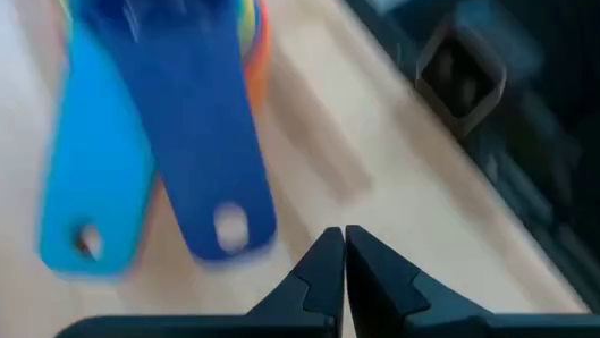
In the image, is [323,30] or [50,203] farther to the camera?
[323,30]

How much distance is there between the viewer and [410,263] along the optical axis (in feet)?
0.254

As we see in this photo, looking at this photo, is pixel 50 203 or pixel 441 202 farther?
pixel 441 202

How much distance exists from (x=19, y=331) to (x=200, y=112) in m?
0.120

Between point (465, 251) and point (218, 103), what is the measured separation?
5.76 inches

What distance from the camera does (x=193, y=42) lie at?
0.475ft

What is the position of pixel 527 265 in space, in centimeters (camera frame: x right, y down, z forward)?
(12.3, 5.2, 19.3)

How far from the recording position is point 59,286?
0.163m

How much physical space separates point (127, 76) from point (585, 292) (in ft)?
0.858

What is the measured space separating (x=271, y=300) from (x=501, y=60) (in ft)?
0.537

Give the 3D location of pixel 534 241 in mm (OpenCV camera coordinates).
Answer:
(134, 41, 205)

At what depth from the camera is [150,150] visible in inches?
5.69

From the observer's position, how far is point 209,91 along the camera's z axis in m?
0.147

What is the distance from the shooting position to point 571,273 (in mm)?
208

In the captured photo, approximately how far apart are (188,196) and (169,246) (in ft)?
0.155

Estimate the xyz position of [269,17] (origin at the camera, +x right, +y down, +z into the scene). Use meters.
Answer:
(-0.020, -0.099, 0.242)

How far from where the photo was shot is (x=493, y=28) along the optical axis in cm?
17.8

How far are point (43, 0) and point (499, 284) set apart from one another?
0.317 metres

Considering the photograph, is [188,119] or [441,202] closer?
[188,119]

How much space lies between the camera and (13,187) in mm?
179

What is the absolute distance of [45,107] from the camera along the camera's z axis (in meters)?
0.201
